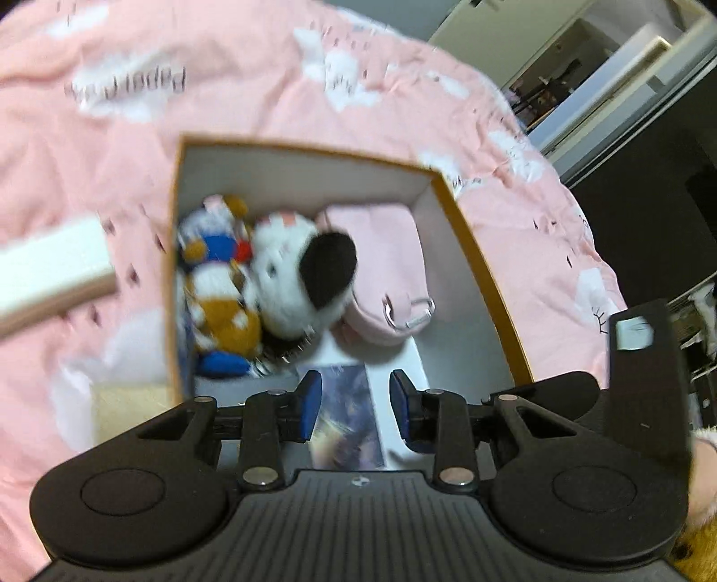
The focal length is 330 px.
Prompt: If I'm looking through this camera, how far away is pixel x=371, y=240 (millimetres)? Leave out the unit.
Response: 276

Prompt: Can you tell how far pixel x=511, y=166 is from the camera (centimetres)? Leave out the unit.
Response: 63.1

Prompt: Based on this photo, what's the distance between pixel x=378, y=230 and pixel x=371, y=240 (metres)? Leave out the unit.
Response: 0.014

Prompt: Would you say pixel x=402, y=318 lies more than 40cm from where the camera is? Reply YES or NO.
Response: NO

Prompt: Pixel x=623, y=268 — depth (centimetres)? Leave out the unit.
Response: 144.0

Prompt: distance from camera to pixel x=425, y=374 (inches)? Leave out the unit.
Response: 12.2

